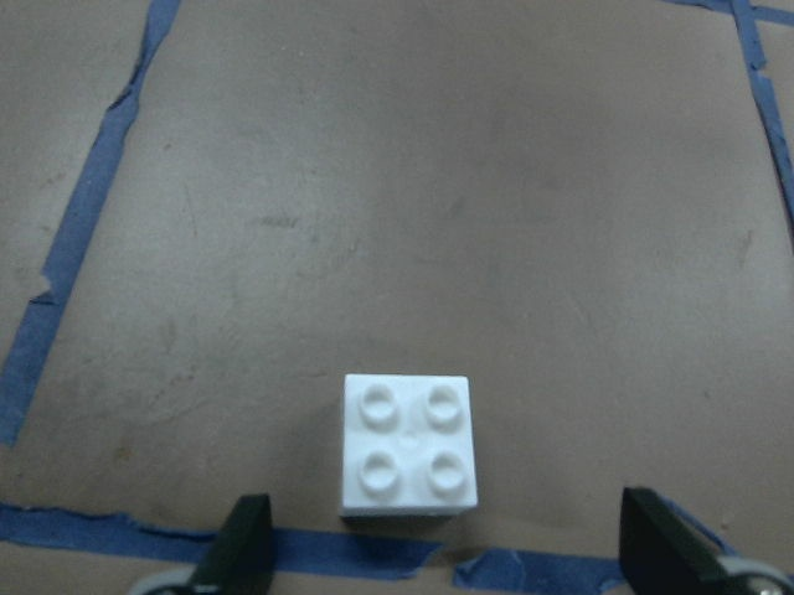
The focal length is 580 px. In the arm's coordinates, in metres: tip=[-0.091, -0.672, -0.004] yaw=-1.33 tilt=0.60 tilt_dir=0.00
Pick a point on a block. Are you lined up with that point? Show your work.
Block: pixel (410, 446)
Going straight down, the gripper lands at: (442, 505)
Gap right in the image ~ -0.013 m
Gap up in the image ~ 0.009 m
Image right, in the arm's axes = (cos(yaw), sin(yaw)) = (cos(-1.33), sin(-1.33)) = (0.238, -0.971)
Image up, in the arm's axes = (-sin(yaw), cos(yaw)) = (0.971, 0.238)
Move = gap right * image right + gap up * image up = -0.013 * (0.238, -0.971) + 0.009 * (0.971, 0.238) = (0.006, 0.015) m
New position = tip + move = (-0.091, -0.672) + (0.006, 0.015) = (-0.085, -0.657) m
Length of the move = sqrt(0.006**2 + 0.015**2) = 0.016 m
Lined up (within 0.02 m)? 0.016 < 0.02, so yes
